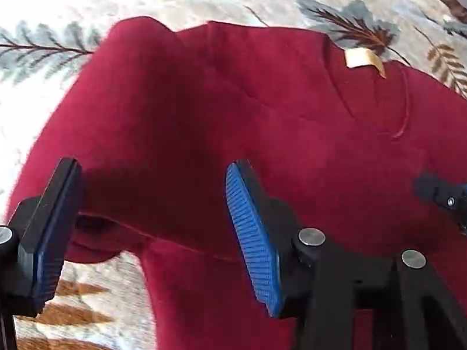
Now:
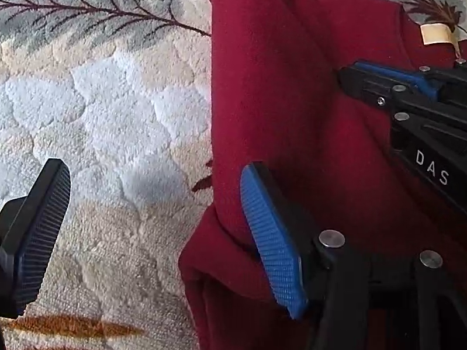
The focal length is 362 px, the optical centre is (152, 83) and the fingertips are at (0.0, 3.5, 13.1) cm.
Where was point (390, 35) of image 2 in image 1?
[314, 63]
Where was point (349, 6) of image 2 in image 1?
[275, 39]
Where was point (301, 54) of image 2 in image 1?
[231, 87]
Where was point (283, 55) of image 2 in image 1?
[215, 88]
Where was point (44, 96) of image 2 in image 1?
[28, 119]
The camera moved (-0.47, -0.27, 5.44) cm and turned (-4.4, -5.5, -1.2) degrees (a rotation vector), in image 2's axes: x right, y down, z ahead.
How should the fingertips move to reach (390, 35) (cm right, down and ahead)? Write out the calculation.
Same point in image 1: (314, 63)
Lens distortion: too large to triangulate
Depth: about 21.5 cm
Right of the camera: about 16.9 cm
Down from the camera: about -3.4 cm
Offset = (right, down, depth) - fingertips = (16.9, -3.4, 21.5) - (0.0, 3.5, 13.1) = (16.9, -6.9, 8.4) cm
Between the fingers? no
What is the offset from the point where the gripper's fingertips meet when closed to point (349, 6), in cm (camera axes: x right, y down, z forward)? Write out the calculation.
Same point in image 1: (275, 39)
Lens distortion: too large to triangulate
Depth: about 22.1 cm
Right of the camera: about 13.8 cm
Down from the camera: about -5.4 cm
Offset = (right, down, depth) - fingertips = (13.8, -5.4, 22.1) - (0.0, 3.5, 13.1) = (13.8, -8.9, 9.0) cm
Between the fingers? no
